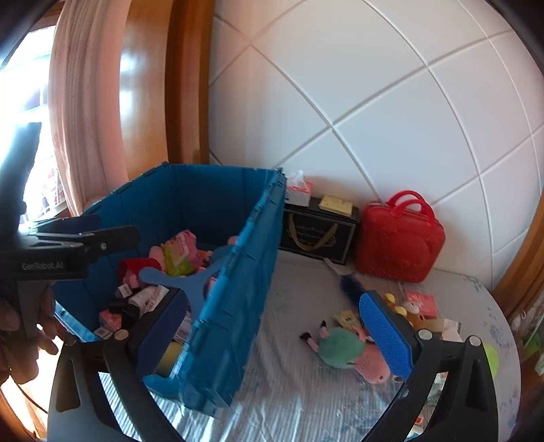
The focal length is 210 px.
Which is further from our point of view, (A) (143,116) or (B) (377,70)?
(A) (143,116)

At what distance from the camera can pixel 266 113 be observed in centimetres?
63.1

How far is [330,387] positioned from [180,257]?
1.603ft

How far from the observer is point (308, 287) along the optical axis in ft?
1.99

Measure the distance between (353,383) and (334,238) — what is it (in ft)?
1.44

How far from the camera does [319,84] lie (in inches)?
20.78

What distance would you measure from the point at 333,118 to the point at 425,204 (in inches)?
15.35

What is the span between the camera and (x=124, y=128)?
651mm

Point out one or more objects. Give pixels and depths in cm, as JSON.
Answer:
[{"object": "glossy red handbag", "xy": [397, 238], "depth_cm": 53.0}, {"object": "black box", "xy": [316, 234], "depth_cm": 66.2}, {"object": "white tiled wall", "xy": [374, 101], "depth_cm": 50.0}]

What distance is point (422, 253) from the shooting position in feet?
1.71

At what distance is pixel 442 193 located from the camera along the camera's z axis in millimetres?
553

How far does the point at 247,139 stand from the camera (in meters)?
0.70

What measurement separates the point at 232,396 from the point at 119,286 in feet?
1.31

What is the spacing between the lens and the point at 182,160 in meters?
0.71

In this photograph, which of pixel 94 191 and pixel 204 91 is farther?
pixel 94 191

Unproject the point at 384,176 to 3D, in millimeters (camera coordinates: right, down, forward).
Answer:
(379, -178, 613)

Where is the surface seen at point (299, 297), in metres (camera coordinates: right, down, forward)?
(0.079, 0.194, 0.574)

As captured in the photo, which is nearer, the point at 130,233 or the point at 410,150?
the point at 130,233
